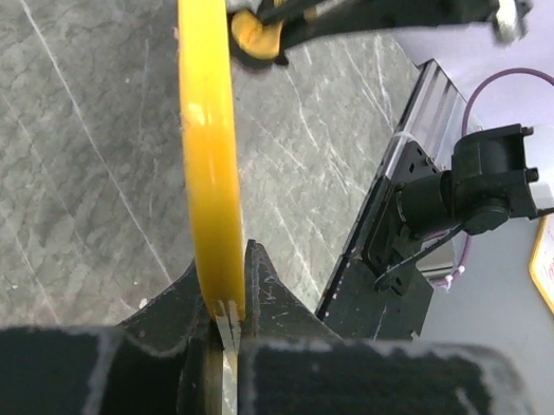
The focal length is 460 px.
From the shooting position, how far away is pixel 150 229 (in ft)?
1.083

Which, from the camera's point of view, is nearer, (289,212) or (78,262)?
(78,262)

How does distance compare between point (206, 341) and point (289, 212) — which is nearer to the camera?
point (206, 341)

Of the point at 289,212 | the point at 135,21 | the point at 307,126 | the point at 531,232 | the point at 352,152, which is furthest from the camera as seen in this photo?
the point at 531,232

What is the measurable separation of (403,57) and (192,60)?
2.095ft

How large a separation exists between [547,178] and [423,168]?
7.53 inches

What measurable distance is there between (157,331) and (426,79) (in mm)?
666

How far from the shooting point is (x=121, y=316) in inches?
11.87

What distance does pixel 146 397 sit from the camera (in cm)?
4.4

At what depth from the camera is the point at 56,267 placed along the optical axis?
0.283 m

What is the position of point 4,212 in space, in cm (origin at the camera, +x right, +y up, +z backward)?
(-16.6, -0.3, -27.1)

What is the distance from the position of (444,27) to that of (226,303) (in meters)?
0.167

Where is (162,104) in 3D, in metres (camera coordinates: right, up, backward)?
(-0.093, 0.084, -0.364)

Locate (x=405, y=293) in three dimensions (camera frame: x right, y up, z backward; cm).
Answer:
(13.6, -9.1, -49.3)

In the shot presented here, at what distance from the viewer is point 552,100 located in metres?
0.676

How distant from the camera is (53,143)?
0.300m

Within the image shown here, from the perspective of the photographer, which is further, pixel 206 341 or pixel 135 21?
pixel 135 21

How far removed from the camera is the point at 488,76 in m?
0.689

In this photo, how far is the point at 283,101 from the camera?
45.8 cm

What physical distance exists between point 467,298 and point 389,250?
164 millimetres

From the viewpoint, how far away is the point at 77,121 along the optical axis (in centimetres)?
31.5

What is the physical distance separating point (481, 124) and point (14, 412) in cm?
81.1

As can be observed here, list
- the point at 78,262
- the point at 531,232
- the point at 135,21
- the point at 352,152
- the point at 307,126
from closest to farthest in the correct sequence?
the point at 78,262 < the point at 135,21 < the point at 307,126 < the point at 352,152 < the point at 531,232
